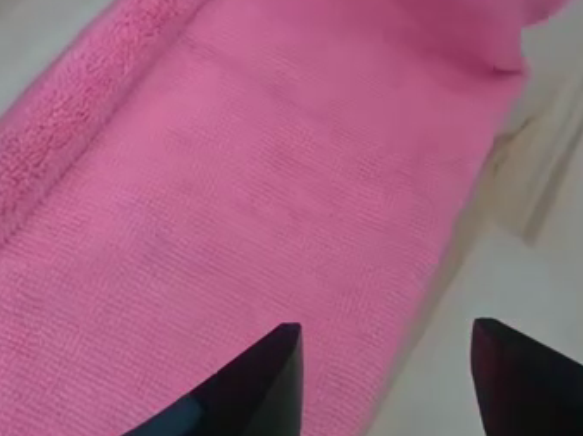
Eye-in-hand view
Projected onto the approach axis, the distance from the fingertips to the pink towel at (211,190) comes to 9.8 cm.
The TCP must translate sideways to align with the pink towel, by 5.4 cm to the left.
